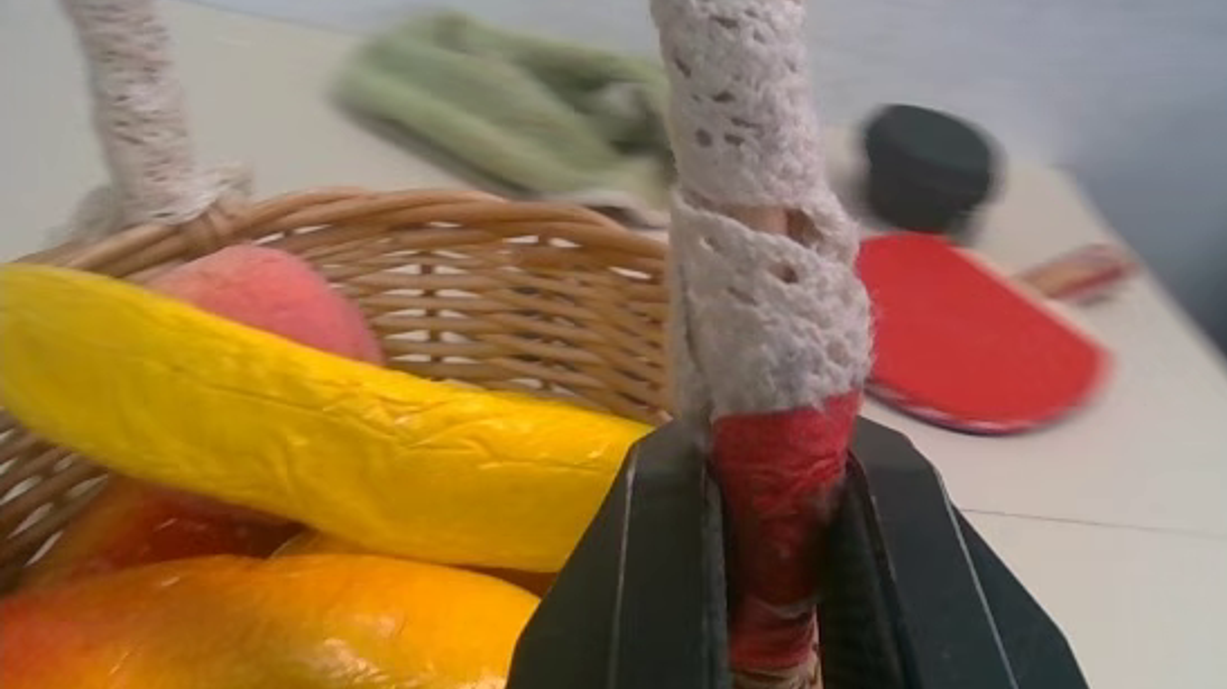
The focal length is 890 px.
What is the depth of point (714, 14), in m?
0.07
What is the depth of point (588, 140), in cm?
48.3
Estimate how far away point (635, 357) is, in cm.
25.6
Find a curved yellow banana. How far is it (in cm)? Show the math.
Position in the image: (171, 393)
Edges: (278, 512), (322, 352)
Span in the image = √((322 - 278)² + (512 - 352)²) = 166 px
True span ≈ 3.1 cm
Depth = focal length × true span / span in the image = 890 × 3.1 / 166 = 16.6 cm
